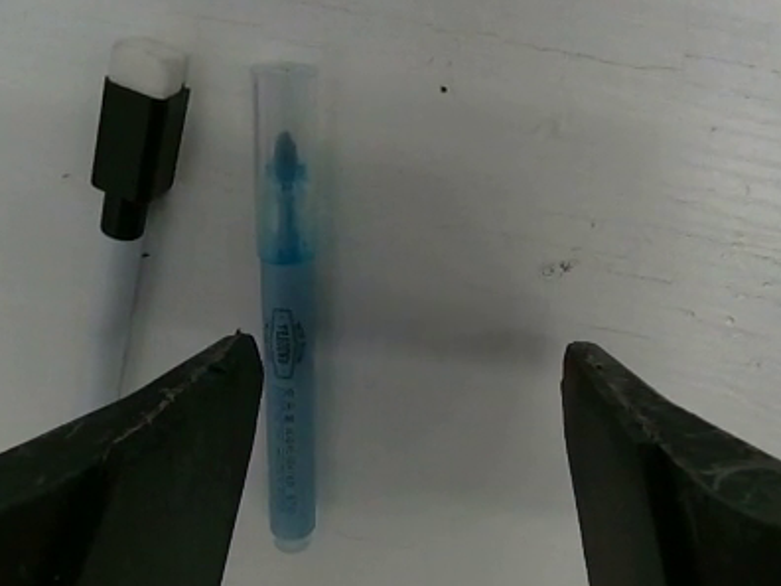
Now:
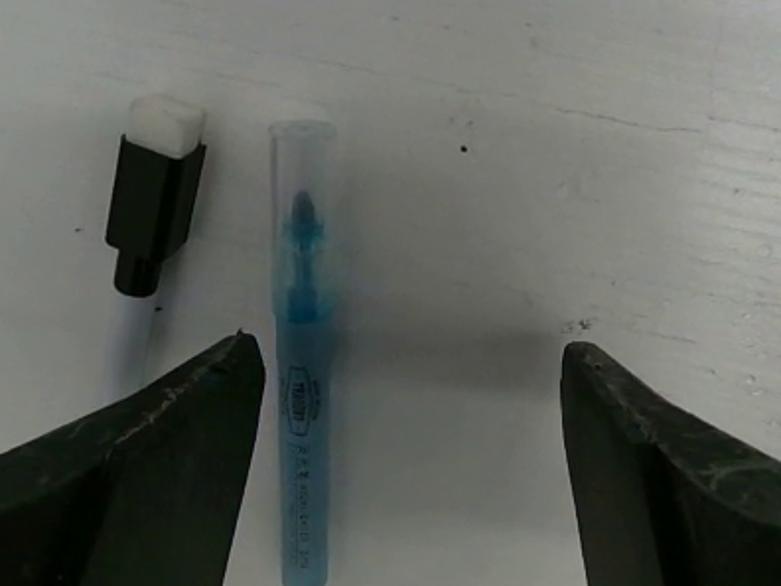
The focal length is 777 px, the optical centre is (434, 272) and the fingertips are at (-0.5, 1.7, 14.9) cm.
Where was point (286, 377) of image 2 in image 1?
[270, 320]
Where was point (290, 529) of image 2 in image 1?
[277, 474]
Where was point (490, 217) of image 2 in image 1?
[471, 158]
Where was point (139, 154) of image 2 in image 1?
[122, 95]
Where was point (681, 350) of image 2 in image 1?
[660, 291]
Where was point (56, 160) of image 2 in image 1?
[42, 105]
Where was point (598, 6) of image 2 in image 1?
out of view
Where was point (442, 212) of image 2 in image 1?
[423, 153]
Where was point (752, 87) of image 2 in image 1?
[727, 23]
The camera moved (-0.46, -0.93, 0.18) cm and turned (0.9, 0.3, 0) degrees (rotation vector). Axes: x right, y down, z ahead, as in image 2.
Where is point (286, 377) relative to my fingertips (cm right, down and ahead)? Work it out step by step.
Same point in image 1: (270, 320)
Lens distortion: small
Without the rotation = (270, 320) rotated by (-0.9, -0.3, 0) degrees = (266, 332)
Disparity in y = 332 - 377 = -45 px
Pixels from centre = 332 - 272 = 60 px
Depth = (focal length × move down - pixels from centre × move ahead) / disparity = (777 × (-0.93) - 60 × 0.18) / (-45) = (-722.61 - 10.8) / (-45) = -733.41 / (-45) = 16.3 cm
Right of the camera = (x - centre x) × depth / focal length = (286 - 434) × 16.3 / 777 = -3.1 cm
Down from the camera = (y - centre y) × depth / focal length = (377 - 272) × 16.3 / 777 = 2.2 cm
Offset = (right, down, depth) - fingertips = (-3.1, 2.2, 16.3) - (-0.5, 1.7, 14.9) = (-2.6, 0.5, 1.4) cm
Is that point where the fingertips would close? maybe
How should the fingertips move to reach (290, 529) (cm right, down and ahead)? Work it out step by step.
Same point in image 1: (277, 474)
Lens distortion: small
Without the rotation = (277, 474) rotated by (-0.9, -0.3, 0) degrees = (272, 487)
Disparity in y = 487 - 529 = -42 px
Pixels from centre = 487 - 272 = 215 px
Depth = (focal length × move down - pixels from centre × move ahead) / disparity = (777 × (-0.93) - 215 × 0.18) / (-42) = (-722.61 - 38.7) / (-42) = -761.31 / (-42) = 18.1 cm
Right of the camera = (x - centre x) × depth / focal length = (290 - 434) × 18.1 / 777 = -3.4 cm
Down from the camera = (y - centre y) × depth / focal length = (529 - 272) × 18.1 / 777 = 6.0 cm
Offset = (right, down, depth) - fingertips = (-3.4, 6.0, 18.1) - (-0.5, 1.7, 14.9) = (-2.9, 4.3, 3.2) cm
Is that point where the fingertips would close? no
